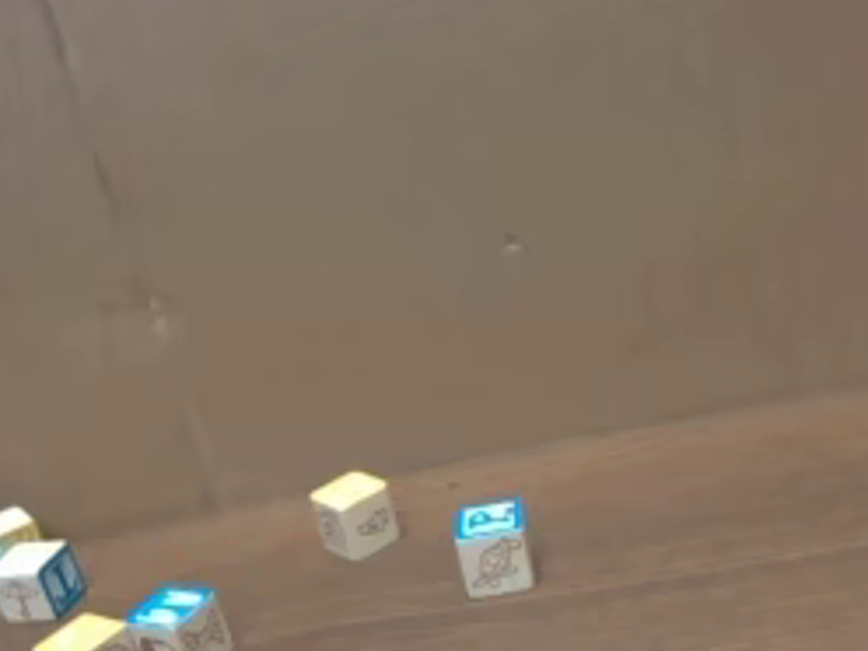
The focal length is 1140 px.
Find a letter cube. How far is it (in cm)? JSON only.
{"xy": [180, 631], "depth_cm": 47.3}
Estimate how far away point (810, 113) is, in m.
0.55
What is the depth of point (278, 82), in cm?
54.7
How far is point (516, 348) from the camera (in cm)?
60.7
